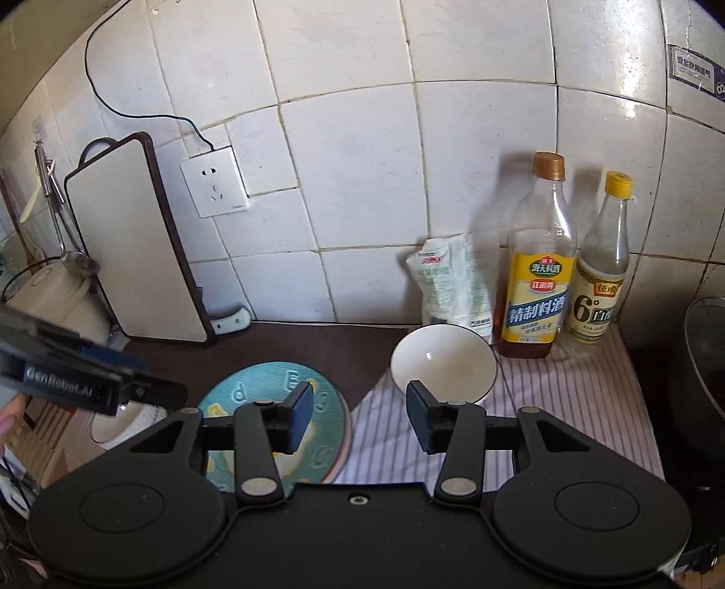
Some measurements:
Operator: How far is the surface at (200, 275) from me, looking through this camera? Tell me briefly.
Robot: Estimated at 52.8 cm.
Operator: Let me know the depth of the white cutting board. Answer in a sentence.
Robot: It's about 46.4 cm away.
